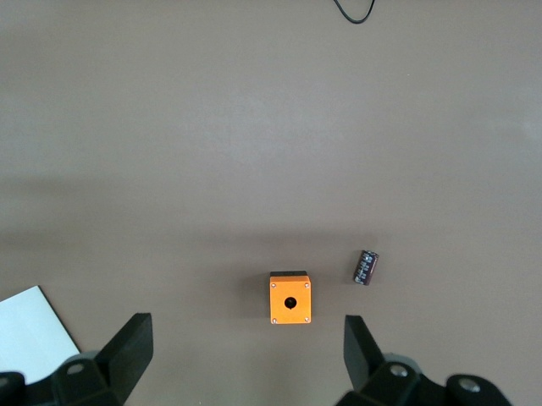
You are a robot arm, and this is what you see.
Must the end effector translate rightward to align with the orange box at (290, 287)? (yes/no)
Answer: yes
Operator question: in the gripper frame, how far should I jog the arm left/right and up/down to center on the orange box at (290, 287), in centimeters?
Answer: right: 4.6 cm and down: 13.5 cm
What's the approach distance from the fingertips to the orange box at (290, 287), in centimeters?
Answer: 40.5 cm
